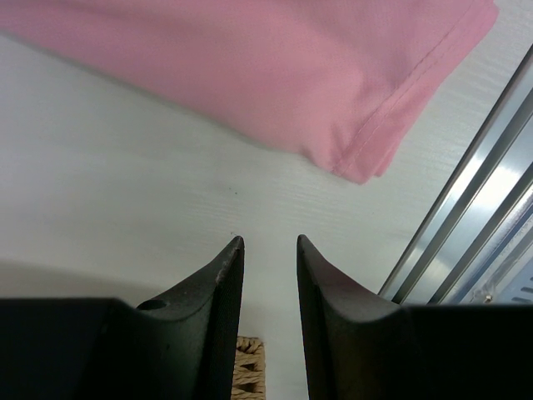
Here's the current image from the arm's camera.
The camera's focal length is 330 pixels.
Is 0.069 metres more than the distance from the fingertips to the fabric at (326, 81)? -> no
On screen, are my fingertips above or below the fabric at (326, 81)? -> below
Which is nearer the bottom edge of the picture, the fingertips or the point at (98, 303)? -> the point at (98, 303)
